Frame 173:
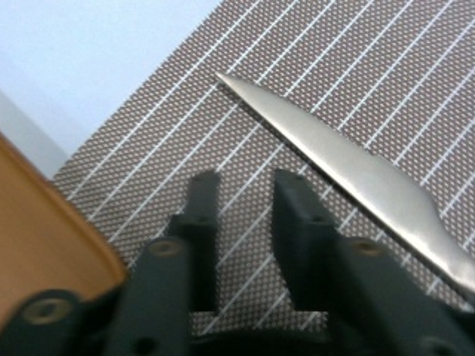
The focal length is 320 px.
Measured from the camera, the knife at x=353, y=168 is 129 mm away.
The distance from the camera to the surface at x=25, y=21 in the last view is 142 mm.
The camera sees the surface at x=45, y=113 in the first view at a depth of 134 mm.
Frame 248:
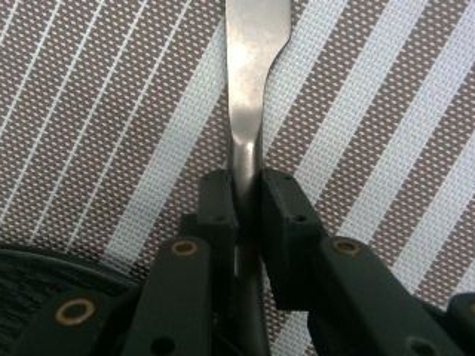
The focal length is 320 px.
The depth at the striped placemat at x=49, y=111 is 105 mm.
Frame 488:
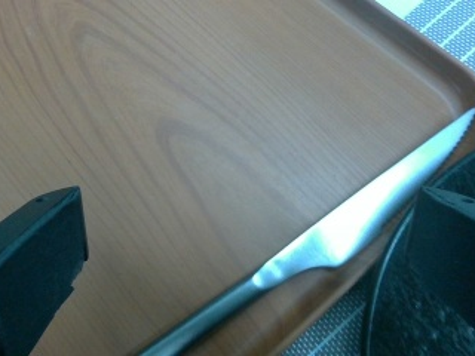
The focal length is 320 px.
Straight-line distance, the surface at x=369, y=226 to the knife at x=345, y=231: 10 mm.
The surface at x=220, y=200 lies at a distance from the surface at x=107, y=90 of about 90 mm.
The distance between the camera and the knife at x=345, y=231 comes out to 148 mm.
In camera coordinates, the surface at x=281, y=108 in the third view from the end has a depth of 133 mm.
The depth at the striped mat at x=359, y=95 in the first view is 137 mm.
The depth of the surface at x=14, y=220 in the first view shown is 122 mm.
